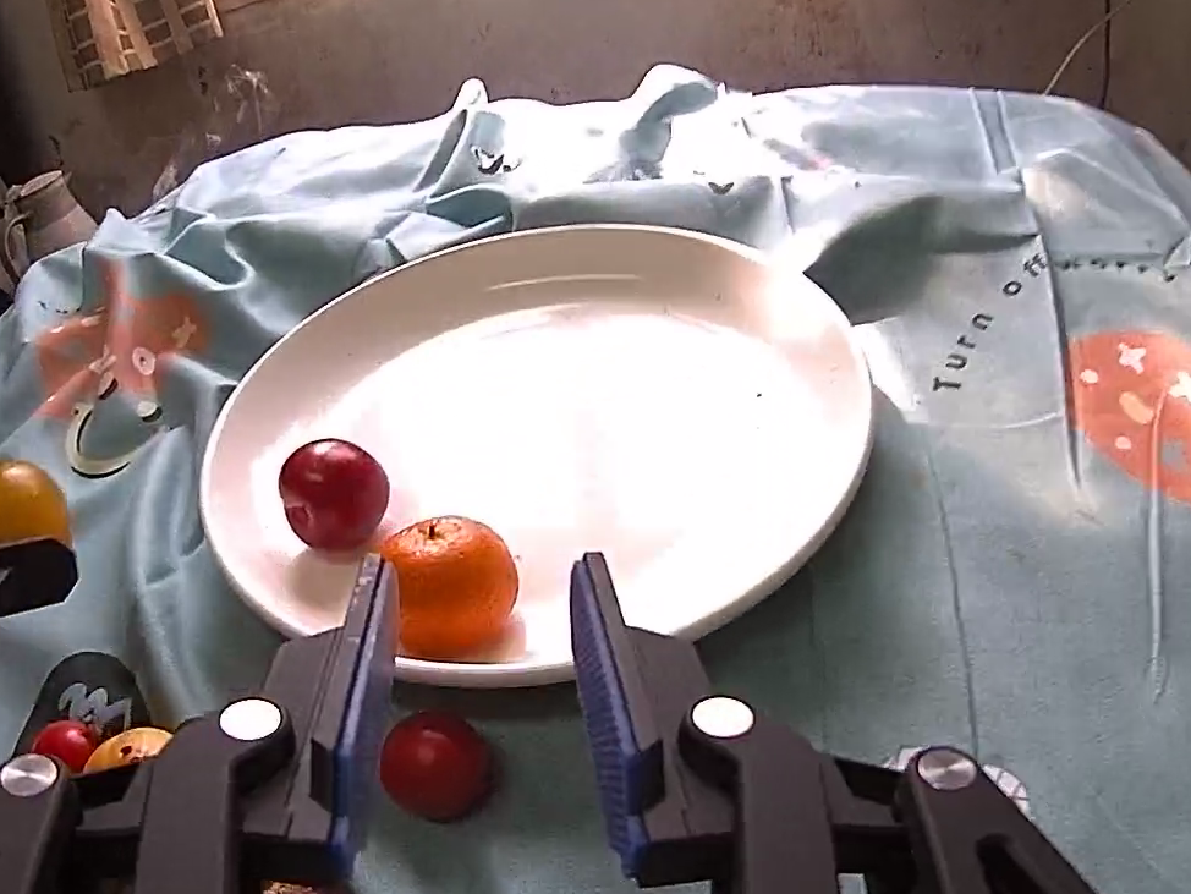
Operator: If a portrait-mode effect kept the foreground crisp and blurred the background, which of the red fruit at (330, 480) or the smoother orange at (5, 503) would end up blurrier? Format: JSON
Robot: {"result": "the red fruit"}
Operator: If the arm swaps the places of the red fruit at (330, 480) and the smoother orange at (5, 503), which way does the red fruit at (330, 480) travel in the image, right or left? Format: JSON
Robot: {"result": "left"}
Operator: If the robot grabbed the smoother orange at (5, 503) when it meant to grab the red fruit at (330, 480), did it err to the right or left? Format: JSON
Robot: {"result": "left"}
Operator: Suppose a laser rangefinder on the camera measures both. Which reflection returns later, the smoother orange at (5, 503) or the red fruit at (330, 480)? Format: JSON
Robot: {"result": "the red fruit"}
